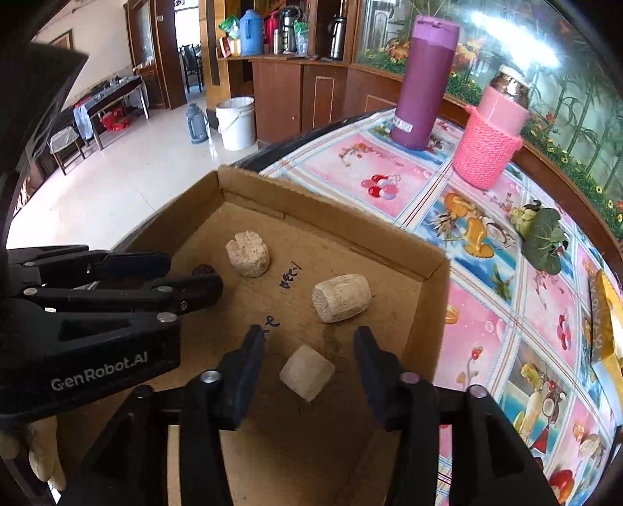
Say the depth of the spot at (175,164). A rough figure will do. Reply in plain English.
Roughly 61 in from the viewpoint.

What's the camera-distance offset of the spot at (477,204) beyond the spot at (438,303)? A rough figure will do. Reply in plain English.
My estimate is 4 in.

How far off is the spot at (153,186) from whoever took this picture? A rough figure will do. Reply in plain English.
Close to 56 in.

